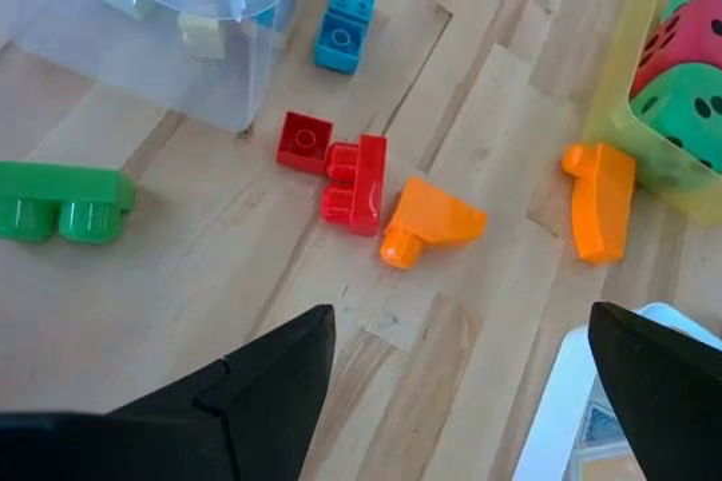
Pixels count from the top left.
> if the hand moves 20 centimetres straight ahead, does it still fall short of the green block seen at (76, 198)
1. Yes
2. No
2
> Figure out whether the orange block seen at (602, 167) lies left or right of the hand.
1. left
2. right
2
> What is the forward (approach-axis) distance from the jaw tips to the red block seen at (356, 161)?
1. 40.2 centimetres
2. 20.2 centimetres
2
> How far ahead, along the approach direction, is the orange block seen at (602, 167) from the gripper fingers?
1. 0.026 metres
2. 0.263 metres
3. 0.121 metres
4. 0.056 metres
2
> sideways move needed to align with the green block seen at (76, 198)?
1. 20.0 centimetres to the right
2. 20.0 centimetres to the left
2
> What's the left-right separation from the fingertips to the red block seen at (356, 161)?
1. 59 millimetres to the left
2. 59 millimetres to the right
1
